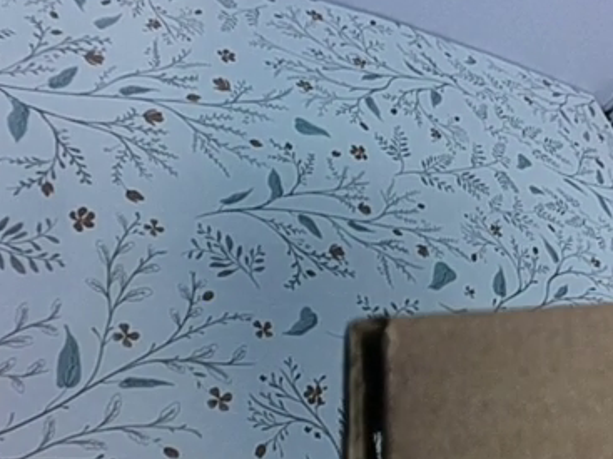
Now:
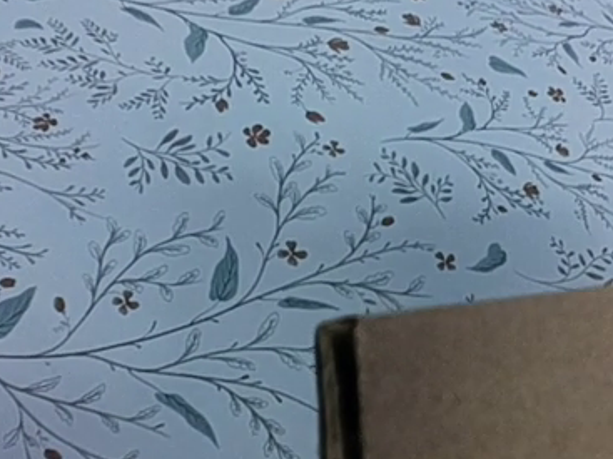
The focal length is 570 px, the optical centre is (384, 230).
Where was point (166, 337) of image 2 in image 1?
[24, 428]
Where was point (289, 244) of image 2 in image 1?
[122, 327]
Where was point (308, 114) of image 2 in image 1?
[128, 193]
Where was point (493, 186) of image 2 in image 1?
[301, 251]
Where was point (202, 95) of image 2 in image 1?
[29, 179]
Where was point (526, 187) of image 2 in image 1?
[332, 249]
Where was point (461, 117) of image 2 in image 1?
[270, 185]
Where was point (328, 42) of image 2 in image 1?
[143, 114]
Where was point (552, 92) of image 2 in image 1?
[354, 150]
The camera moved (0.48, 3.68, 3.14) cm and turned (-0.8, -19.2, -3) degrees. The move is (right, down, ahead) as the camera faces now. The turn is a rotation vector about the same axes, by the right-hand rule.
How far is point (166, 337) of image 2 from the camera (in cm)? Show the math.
Match in image 1: (24, 428)
Lens distortion: too large to triangulate
Depth by eye ≈ 24.6 cm
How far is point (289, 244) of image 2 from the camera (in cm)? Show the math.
Match in image 1: (122, 327)
Lens distortion: too large to triangulate
Depth by eye ≈ 29.0 cm
